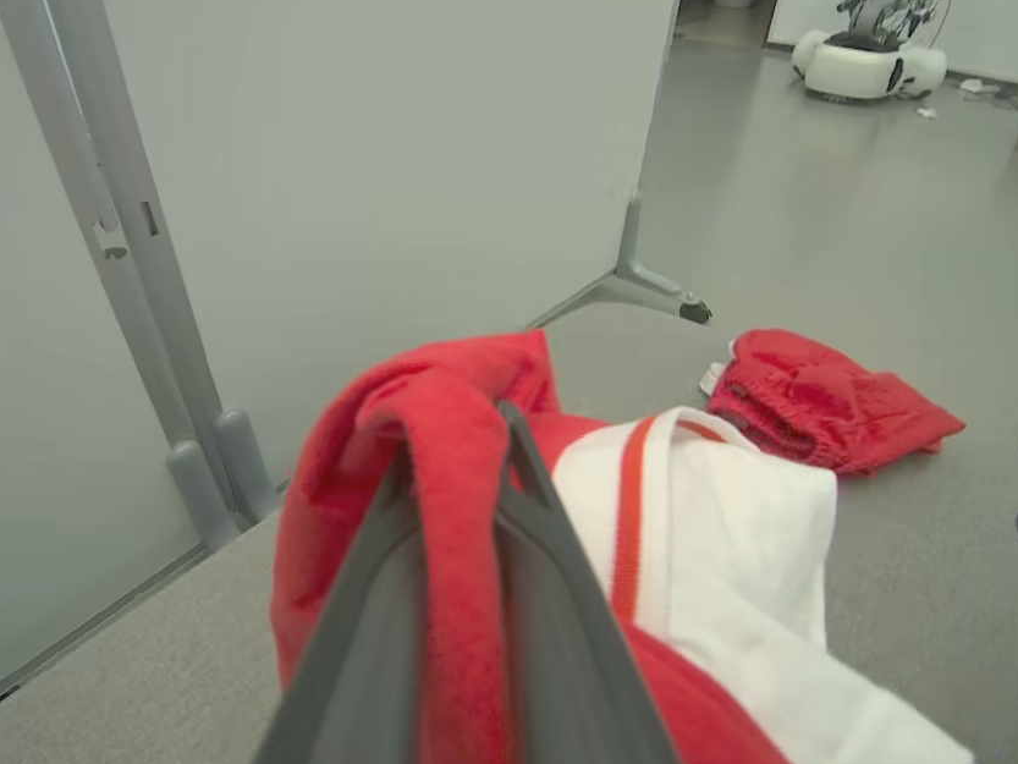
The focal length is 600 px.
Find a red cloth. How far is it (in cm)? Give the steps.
Pixel: (830, 415)
Edges: (726, 369), (918, 450)
Span in pixels = sqrt((918 - 726)^2 + (450 - 369)^2) = 208 px
Actual span: about 15.6 cm
Distance from the camera = focal length * actual span / span in pixels = 600 * 15.6 / 208 = 45.0 cm
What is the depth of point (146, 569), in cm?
65.2
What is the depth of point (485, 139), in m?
0.811
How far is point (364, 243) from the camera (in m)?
0.721
